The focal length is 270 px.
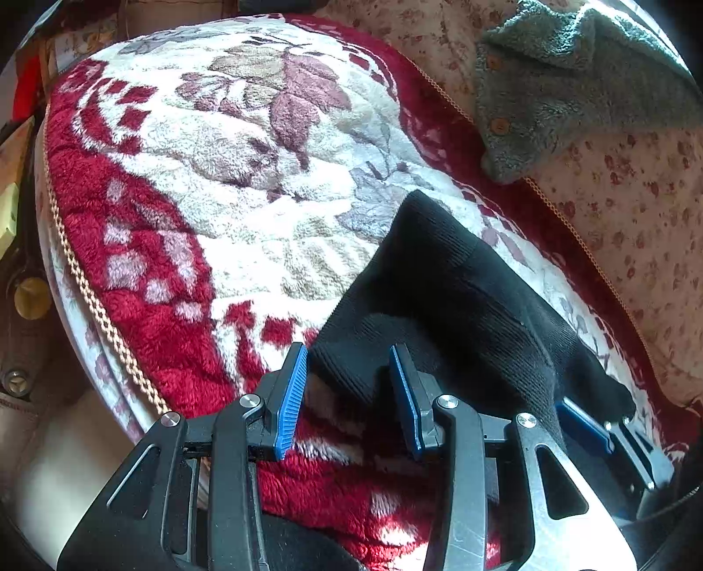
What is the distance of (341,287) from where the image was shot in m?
0.18

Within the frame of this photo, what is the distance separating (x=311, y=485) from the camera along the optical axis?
0.11 m

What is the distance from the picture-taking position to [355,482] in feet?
0.38

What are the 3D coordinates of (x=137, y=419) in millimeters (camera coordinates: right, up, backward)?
(-147, -92, -129)

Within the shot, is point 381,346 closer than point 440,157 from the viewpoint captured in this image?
Yes

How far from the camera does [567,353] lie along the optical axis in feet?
0.48

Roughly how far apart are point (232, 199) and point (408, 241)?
0.14m

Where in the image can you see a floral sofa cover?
(637, 219)

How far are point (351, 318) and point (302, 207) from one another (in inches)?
4.56

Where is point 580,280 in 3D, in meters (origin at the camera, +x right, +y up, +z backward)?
(0.358, 0.012, -0.304)

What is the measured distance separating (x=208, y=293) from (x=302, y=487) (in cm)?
13.1

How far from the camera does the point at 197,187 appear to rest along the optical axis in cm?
16.6

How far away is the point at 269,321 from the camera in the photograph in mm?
158

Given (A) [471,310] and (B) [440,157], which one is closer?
(A) [471,310]

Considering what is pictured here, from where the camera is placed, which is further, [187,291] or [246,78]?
[246,78]

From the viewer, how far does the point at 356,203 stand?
0.23 metres

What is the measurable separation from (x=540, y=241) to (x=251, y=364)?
391 mm

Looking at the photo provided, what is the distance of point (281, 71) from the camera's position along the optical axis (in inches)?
7.76
